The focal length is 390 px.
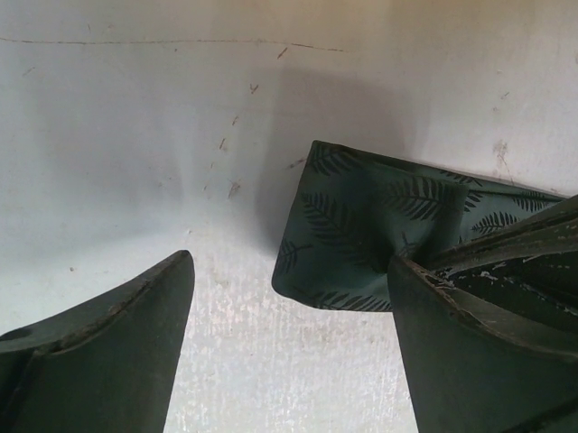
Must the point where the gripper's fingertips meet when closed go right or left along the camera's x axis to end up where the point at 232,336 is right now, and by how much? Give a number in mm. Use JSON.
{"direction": "left", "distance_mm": 27}

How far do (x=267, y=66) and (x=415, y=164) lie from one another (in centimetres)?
9.0

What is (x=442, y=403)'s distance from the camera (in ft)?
0.313

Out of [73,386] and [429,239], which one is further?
[429,239]

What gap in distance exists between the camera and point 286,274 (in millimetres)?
153

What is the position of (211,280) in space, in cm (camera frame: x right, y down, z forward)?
(-3.6, 2.9, 17.9)

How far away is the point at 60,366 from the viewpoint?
0.217 feet

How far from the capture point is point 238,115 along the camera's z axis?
16.5 centimetres

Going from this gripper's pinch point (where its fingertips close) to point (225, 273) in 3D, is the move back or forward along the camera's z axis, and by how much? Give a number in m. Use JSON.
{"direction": "forward", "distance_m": 0.031}

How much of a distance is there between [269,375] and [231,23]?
0.554 feet

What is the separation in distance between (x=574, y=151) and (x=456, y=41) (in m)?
0.115

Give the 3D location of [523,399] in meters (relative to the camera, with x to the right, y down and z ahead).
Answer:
(0.038, 0.030, 0.062)

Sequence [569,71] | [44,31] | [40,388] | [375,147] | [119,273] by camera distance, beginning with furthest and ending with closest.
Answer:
1. [569,71]
2. [375,147]
3. [119,273]
4. [44,31]
5. [40,388]

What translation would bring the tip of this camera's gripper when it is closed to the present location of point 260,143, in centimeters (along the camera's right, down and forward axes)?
(-1.2, -5.0, 2.2)

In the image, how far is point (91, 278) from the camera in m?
0.161

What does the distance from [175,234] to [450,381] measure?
121mm

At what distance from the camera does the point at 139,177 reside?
0.517ft

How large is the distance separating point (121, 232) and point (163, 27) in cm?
8.2

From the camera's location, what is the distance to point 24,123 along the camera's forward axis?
5.52 inches

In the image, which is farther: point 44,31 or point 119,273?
point 119,273

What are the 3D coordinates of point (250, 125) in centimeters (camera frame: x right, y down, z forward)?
(-1.6, -3.9, 16.8)

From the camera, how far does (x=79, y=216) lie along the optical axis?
0.154 m

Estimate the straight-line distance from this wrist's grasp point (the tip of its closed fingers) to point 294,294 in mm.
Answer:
13

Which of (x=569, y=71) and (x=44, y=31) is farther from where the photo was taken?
(x=569, y=71)

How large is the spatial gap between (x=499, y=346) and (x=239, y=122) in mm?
130

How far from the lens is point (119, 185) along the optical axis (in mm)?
156

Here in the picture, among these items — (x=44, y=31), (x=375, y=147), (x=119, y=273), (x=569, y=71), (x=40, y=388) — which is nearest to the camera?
(x=40, y=388)
